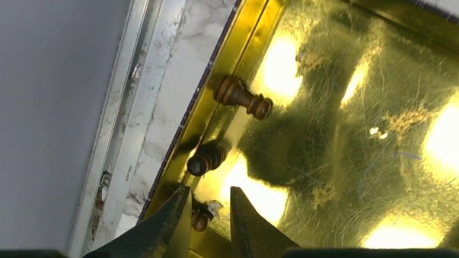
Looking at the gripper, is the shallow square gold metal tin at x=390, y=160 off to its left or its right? right
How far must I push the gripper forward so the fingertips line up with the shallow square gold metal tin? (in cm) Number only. 2.4
